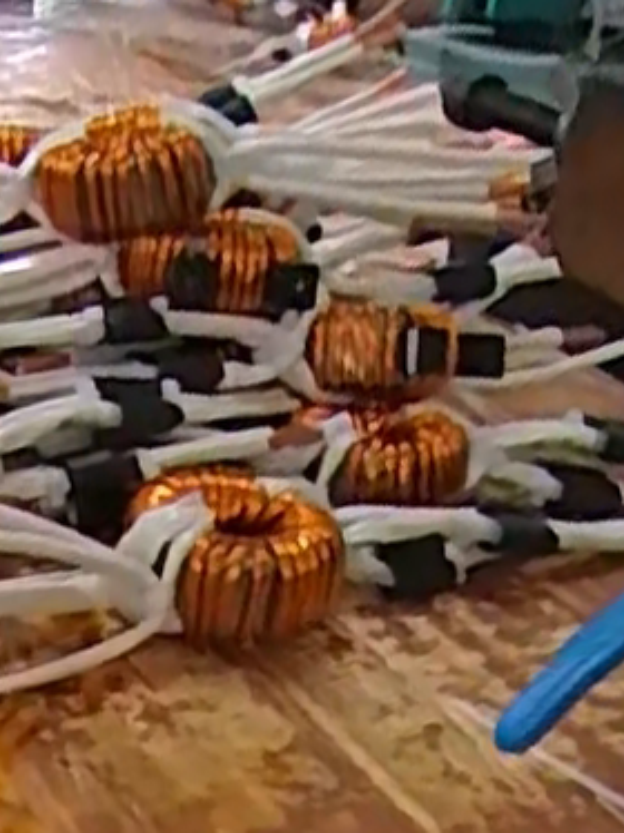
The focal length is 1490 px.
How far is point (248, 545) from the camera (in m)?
0.537
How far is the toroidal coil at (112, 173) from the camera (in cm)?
66.2
